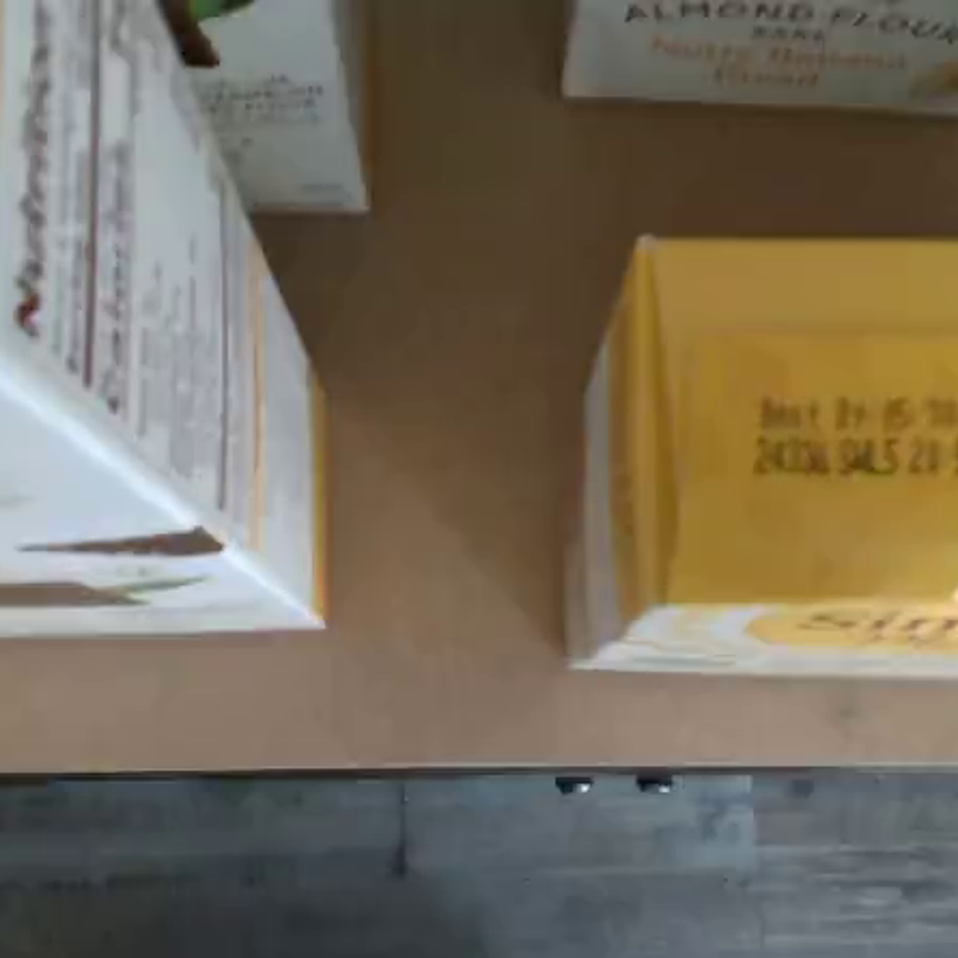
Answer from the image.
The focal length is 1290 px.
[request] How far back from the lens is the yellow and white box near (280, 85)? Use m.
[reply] 0.235
